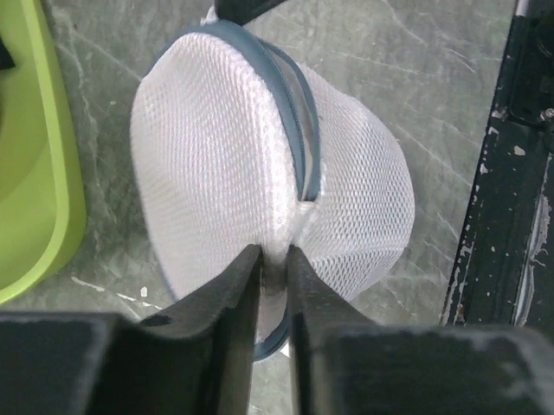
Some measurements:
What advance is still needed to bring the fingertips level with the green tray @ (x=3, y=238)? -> Around 9.9cm forward.
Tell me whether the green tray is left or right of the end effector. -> The answer is left.
